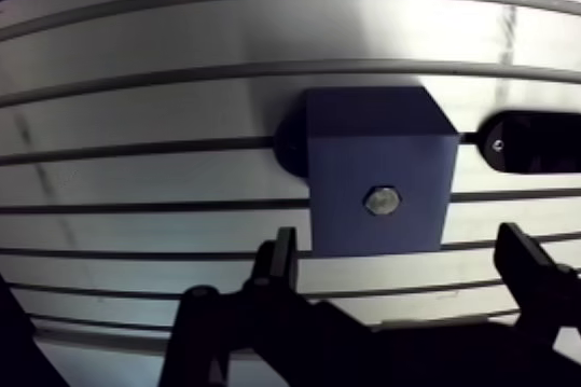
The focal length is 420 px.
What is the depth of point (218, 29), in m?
0.225
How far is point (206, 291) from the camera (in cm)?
11.8
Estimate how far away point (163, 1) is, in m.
0.217
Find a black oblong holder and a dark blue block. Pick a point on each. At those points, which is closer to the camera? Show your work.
Black oblong holder: at (533, 142), depth ≈ 24.7 cm
Dark blue block: at (382, 133), depth ≈ 19.5 cm
Compare the depths: 19.5 < 24.7
Closer to the camera: dark blue block
